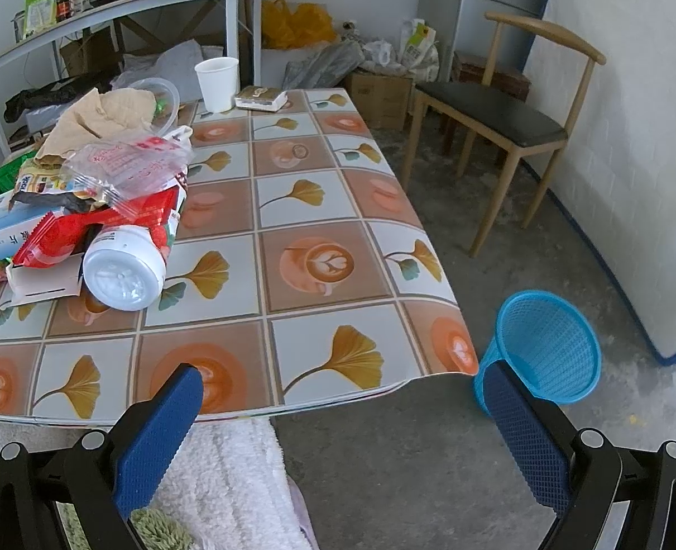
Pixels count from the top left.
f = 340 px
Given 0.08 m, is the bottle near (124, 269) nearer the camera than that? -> no
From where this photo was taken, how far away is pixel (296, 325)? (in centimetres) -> 24.4 cm
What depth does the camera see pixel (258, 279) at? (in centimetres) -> 27.1 cm
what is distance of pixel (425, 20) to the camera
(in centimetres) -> 157.4 cm
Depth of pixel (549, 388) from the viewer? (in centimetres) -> 64.9 cm
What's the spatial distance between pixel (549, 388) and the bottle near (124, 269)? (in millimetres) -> 816 mm
